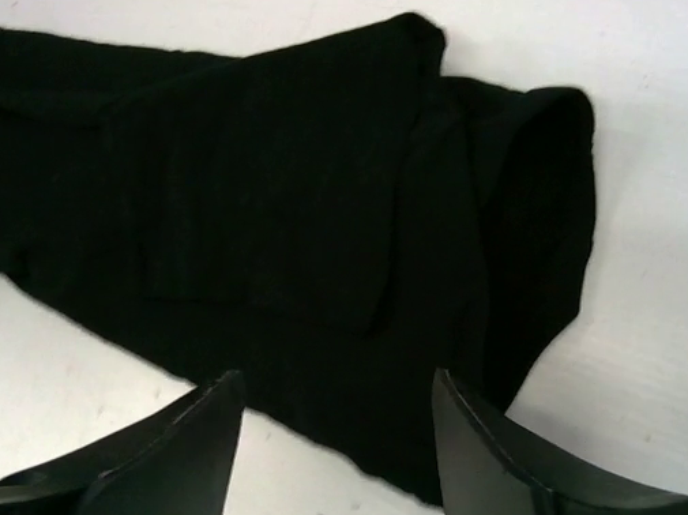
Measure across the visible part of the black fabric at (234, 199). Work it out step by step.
Real size ≈ 19.9 cm
Edges: (155, 363), (311, 42)
Size in the image = √((311 − 155)² + (363 − 42)²) = 357 px
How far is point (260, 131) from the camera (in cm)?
27.9
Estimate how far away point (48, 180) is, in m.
0.358
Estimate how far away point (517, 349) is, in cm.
23.6
